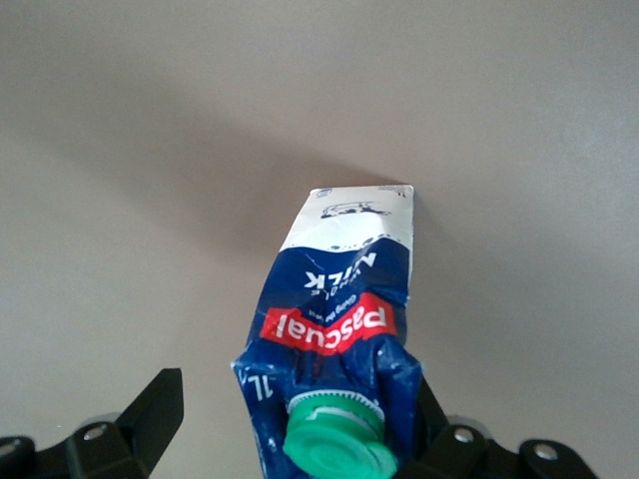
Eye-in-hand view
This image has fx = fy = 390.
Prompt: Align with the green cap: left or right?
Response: Right

